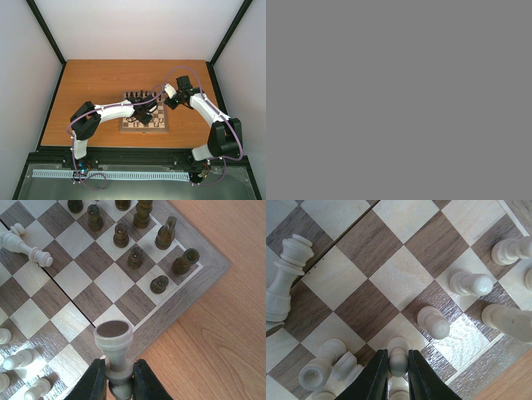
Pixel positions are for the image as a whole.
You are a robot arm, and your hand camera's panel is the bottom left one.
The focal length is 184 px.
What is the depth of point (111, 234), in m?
0.189
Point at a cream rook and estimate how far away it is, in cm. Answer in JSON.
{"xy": [113, 334], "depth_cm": 7.6}
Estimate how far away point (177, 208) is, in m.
0.216
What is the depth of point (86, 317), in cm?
18.2
